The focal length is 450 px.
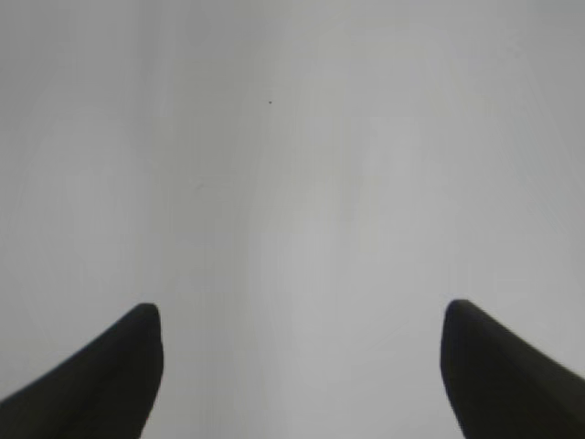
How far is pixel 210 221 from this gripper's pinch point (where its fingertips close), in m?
0.173

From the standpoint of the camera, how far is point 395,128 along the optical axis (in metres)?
0.274

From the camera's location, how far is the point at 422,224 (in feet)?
0.935

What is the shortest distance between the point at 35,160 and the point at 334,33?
0.637 feet

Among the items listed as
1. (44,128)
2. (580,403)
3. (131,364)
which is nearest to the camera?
(580,403)

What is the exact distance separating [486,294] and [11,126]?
1.024ft

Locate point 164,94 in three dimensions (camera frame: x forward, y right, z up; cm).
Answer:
(26.8, -7.6, 6.5)

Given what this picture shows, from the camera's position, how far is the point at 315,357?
11.76 inches

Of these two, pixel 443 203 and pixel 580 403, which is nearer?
pixel 580 403

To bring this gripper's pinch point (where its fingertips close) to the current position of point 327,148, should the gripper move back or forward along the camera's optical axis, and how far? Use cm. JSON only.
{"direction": "forward", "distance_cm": 15.6}

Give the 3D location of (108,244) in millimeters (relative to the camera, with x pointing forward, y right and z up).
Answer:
(283, -115, -25)

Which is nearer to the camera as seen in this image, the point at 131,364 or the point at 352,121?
the point at 131,364

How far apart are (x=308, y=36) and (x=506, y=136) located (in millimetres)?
135

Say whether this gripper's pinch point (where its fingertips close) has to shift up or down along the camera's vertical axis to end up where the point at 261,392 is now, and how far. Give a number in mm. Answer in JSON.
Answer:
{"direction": "down", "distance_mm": 91}

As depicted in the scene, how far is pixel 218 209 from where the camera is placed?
281 millimetres

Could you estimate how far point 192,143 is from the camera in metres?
0.273

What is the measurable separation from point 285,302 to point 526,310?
0.157 m

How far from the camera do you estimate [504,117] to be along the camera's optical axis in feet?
0.901

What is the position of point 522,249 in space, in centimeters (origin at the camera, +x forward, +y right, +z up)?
(28.9, 14.7, -2.8)

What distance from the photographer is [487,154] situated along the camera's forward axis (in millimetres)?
278

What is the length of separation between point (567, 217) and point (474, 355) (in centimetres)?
23.0

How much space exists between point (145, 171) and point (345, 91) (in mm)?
131

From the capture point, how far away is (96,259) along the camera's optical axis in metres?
0.285

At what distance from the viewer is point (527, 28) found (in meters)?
0.266

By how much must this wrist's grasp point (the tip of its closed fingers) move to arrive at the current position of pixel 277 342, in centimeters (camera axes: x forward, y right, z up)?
(17.7, -1.3, -5.5)

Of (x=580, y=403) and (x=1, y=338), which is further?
(x=1, y=338)

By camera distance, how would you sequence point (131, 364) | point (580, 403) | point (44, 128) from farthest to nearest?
point (44, 128)
point (131, 364)
point (580, 403)
